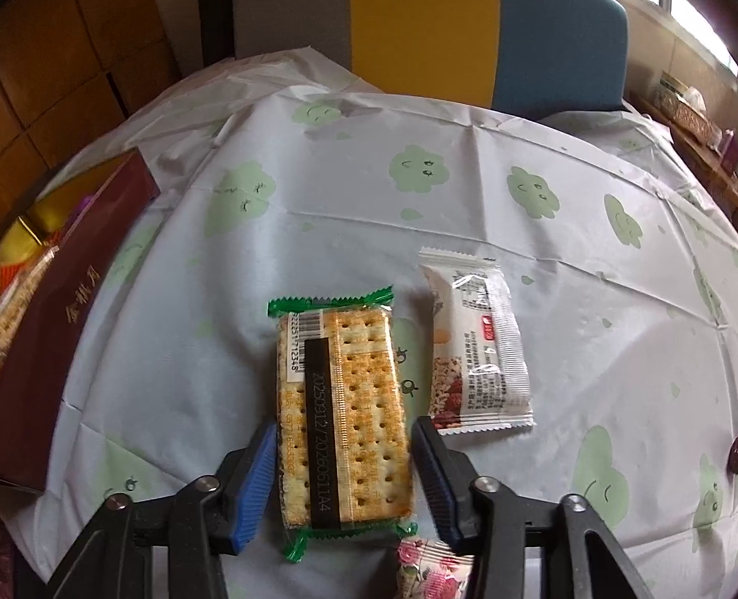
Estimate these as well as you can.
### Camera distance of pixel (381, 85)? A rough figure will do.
Estimated at 72 cm.

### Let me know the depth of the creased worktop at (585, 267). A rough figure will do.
It's 18 cm away.

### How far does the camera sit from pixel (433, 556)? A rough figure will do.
Looks like 8 cm.

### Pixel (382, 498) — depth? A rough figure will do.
Looks like 9 cm.

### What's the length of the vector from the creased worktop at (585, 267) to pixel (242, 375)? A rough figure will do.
About 22 cm, straight-line.

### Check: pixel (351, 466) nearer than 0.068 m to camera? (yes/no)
No

